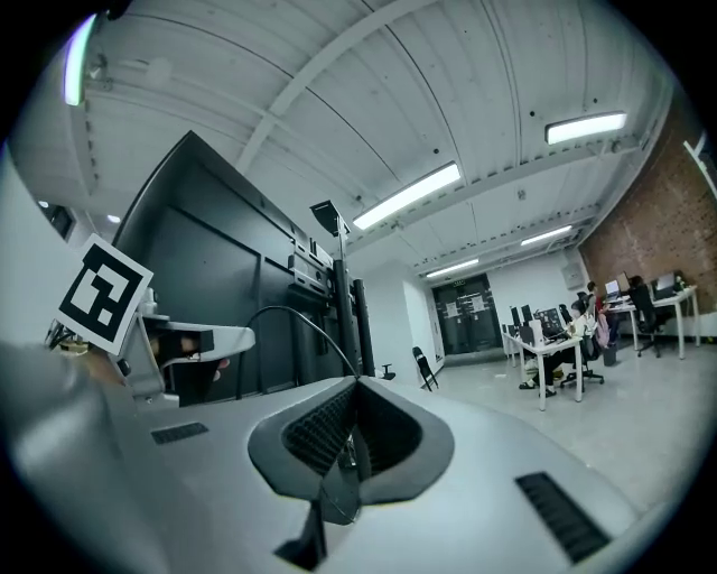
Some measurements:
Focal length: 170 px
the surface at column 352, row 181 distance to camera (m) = 1.70
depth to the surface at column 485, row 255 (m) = 3.72
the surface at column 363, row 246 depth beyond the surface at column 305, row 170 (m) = 1.29
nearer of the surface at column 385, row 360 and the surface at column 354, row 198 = surface at column 354, row 198
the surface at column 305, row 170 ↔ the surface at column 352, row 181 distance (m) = 0.53
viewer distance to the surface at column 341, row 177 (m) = 1.64
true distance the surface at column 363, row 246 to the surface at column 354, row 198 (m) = 0.92
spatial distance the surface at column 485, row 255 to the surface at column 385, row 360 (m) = 3.68
